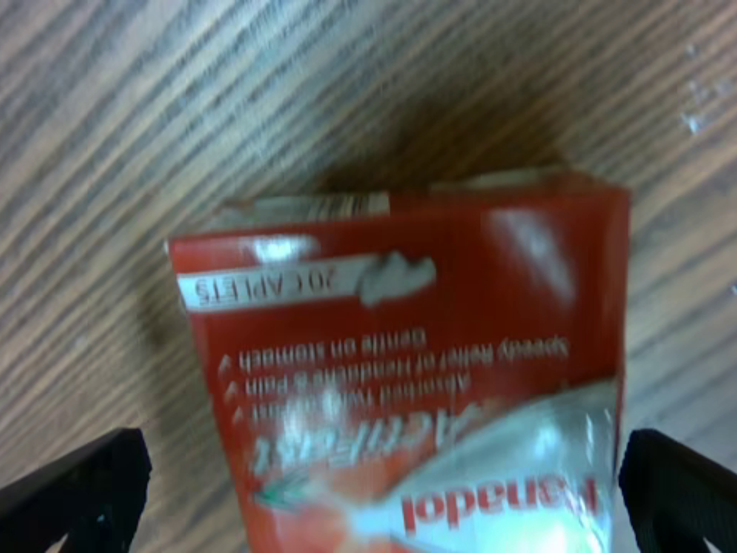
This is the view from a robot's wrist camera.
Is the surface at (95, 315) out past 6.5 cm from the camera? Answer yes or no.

yes

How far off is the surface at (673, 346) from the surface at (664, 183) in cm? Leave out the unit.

3.9

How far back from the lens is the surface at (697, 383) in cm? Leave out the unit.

11.6

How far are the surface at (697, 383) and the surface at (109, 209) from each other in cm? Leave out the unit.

13.9

